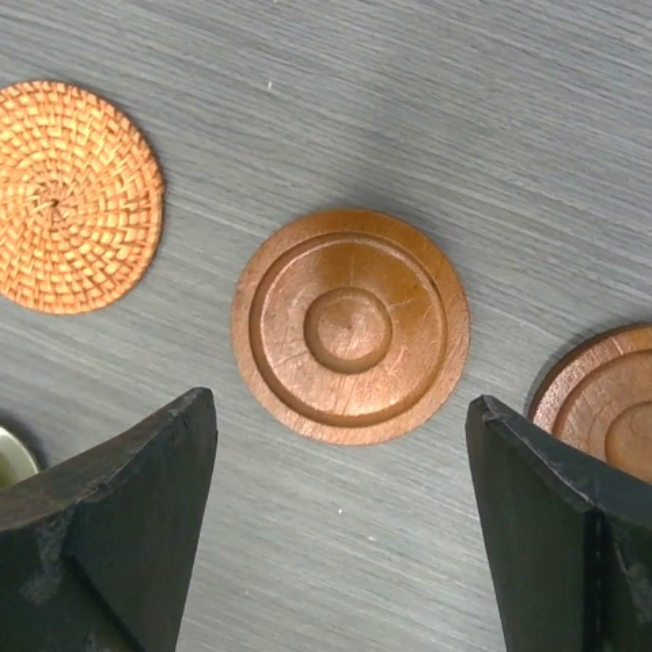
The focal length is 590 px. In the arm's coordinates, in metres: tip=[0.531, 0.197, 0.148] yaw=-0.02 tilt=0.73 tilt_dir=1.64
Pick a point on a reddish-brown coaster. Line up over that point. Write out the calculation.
Reddish-brown coaster: at (348, 315)
Where the gripper would land: (364, 334)
Gap right in the picture: about -0.007 m
Gap up in the picture: about 0.009 m
Picture right, in the arm's axes = (cos(yaw), sin(yaw)) = (cos(-0.02), sin(-0.02)) = (1.000, -0.020)
Picture up, in the arm's axes = (-sin(yaw), cos(yaw)) = (0.020, 1.000)
Move = gap right * picture right + gap up * picture up = -0.007 * (1.000, -0.020) + 0.009 * (0.020, 1.000) = (-0.007, 0.009) m
Goal = tip + move = (0.531, 0.197) + (-0.007, 0.009) = (0.524, 0.206) m
Length of the move = sqrt((-0.007)^2 + 0.009^2) = 0.011 m
Lined up before the move (within 0.02 m)? 0.011 < 0.02, so yes
